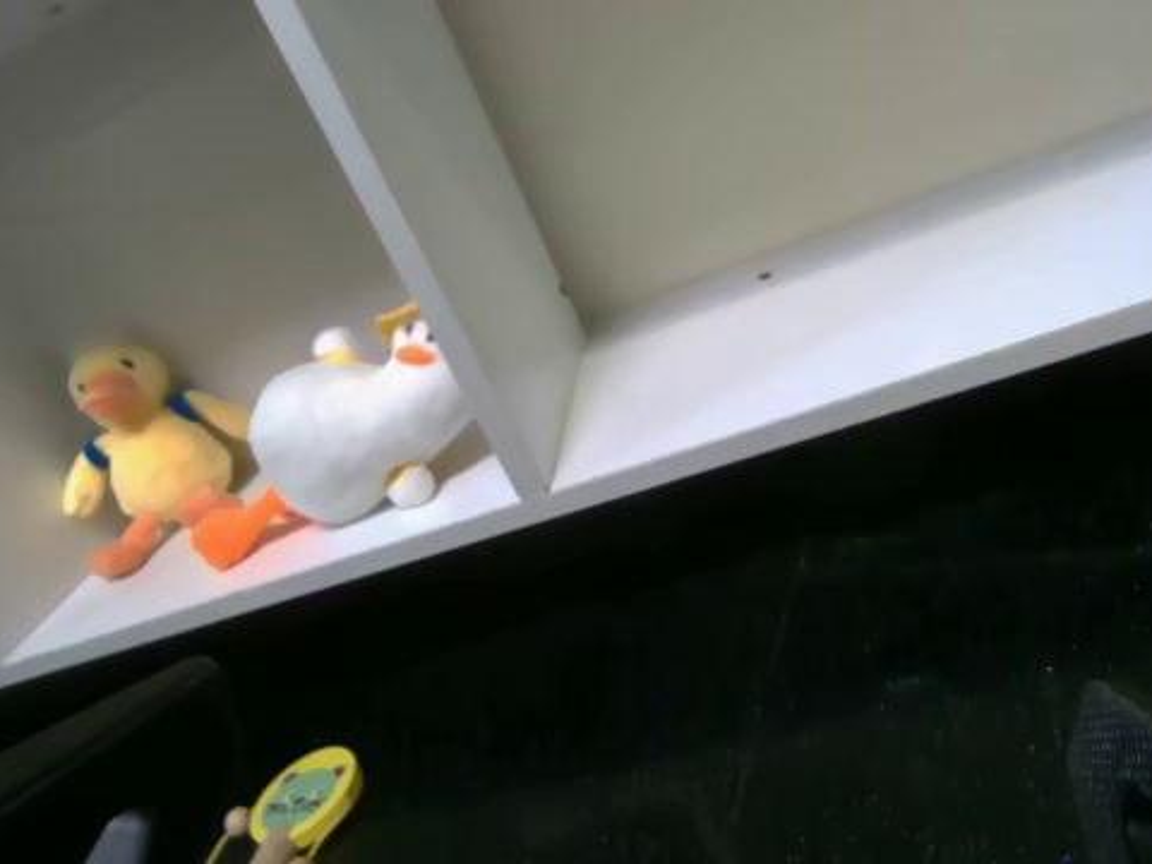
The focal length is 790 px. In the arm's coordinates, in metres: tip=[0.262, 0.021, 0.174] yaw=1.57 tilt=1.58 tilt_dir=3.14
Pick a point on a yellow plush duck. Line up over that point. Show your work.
Yellow plush duck: at (162, 454)
Spot straight below the gripper: below the image
Gap right in the image: about -0.295 m
Gap up in the image: about 0.312 m
Image right, in the arm's axes = (cos(yaw), sin(yaw)) = (cos(1.57), sin(1.57)) = (0.001, 1.000)
Image up, in the arm's axes = (-sin(yaw), cos(yaw)) = (-1.000, 0.001)
Move = gap right * image right + gap up * image up = -0.295 * (0.001, 1.000) + 0.312 * (-1.000, 0.001) = (-0.312, -0.295) m
New position = tip + move = (0.262, 0.021) + (-0.312, -0.295) = (-0.050, -0.274) m
Distance to move = sqrt((-0.312)^2 + (-0.295)^2) = 0.429 m
Lined up before moving (within 0.02 m)? 0.429 >= 0.02, so no
